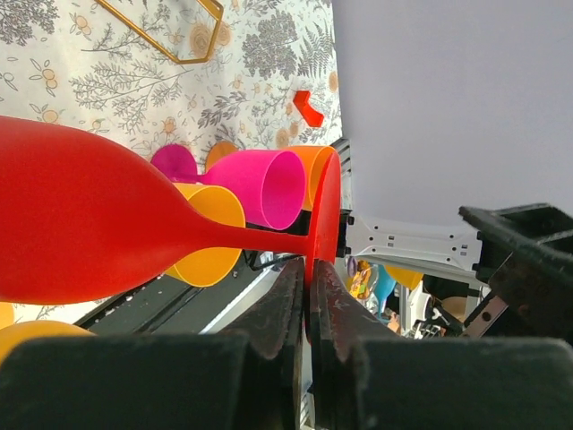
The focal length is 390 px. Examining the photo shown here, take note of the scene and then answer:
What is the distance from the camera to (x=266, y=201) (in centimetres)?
43.5

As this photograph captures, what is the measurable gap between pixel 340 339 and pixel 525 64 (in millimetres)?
754

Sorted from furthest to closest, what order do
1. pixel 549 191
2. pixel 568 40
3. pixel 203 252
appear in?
pixel 549 191, pixel 568 40, pixel 203 252

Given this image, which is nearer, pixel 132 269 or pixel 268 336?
pixel 268 336

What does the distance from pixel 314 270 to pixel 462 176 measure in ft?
2.500

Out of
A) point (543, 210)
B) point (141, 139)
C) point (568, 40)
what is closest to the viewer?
point (543, 210)

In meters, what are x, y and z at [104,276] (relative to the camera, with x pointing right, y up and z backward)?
(-0.070, -0.024, -0.154)

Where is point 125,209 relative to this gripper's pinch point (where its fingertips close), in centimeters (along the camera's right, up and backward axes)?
(-7.2, 2.3, -0.6)

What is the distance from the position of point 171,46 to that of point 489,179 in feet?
2.090

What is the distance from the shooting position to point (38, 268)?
0.483 feet

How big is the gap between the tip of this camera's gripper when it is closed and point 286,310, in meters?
0.059

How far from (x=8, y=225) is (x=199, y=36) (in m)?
0.416

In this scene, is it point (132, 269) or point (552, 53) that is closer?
point (132, 269)

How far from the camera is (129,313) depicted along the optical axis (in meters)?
0.465

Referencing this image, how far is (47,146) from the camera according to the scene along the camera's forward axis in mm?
154

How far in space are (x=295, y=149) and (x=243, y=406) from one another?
0.448 m

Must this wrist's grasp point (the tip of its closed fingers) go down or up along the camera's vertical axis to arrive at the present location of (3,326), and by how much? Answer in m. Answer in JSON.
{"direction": "down", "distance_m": 0.077}

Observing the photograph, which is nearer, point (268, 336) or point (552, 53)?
point (268, 336)

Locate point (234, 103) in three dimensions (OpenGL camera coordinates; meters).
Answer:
(-0.074, 0.160, -0.561)

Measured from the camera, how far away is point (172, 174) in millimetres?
483

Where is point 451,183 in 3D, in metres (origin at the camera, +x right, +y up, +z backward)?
(0.357, 0.069, -0.805)

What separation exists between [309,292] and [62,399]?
0.082m

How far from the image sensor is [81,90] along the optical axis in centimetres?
38.6

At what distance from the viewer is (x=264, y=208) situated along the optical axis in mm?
429

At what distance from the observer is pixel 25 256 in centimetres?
14.7

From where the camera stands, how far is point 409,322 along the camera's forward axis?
1516 millimetres

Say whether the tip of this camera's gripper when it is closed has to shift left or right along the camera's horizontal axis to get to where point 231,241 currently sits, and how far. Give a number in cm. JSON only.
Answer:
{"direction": "left", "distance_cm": 3.2}
